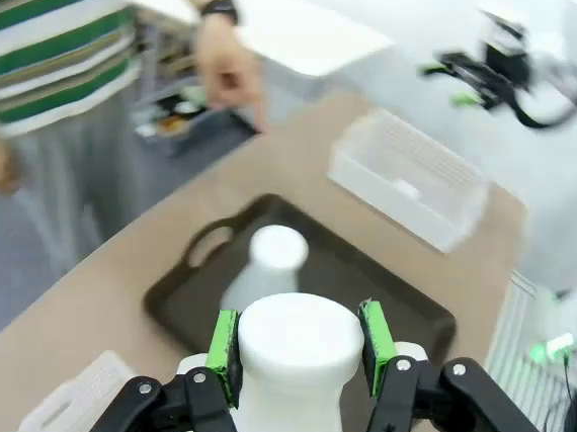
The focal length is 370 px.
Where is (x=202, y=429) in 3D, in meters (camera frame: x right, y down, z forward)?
(-0.022, 0.054, 0.080)

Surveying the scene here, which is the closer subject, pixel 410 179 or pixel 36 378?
pixel 36 378

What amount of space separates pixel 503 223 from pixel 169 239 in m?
0.69

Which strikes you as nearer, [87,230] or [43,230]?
[43,230]

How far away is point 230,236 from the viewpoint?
564 mm

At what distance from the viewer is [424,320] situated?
53.2cm

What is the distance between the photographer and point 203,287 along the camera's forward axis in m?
0.50

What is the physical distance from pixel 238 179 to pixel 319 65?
0.54 m

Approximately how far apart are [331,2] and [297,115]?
100.5cm

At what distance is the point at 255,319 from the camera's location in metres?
0.14

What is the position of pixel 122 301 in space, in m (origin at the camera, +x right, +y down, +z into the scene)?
(-0.230, 0.119, 0.465)

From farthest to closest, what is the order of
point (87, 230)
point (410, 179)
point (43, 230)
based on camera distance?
point (87, 230) > point (43, 230) > point (410, 179)

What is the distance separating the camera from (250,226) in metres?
0.59

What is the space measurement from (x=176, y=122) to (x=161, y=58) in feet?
2.10

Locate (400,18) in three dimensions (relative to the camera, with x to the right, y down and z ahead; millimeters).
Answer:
(461, -816, 1316)

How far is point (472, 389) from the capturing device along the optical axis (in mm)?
87

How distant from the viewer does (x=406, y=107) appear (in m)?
1.53

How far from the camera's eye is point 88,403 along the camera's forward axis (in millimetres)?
349

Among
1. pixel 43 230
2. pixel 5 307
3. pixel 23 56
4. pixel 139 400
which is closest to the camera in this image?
pixel 139 400

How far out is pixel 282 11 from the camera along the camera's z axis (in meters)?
1.24

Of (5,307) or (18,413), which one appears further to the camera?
(5,307)

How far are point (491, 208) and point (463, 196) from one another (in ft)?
0.28

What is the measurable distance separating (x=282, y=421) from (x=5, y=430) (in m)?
0.44
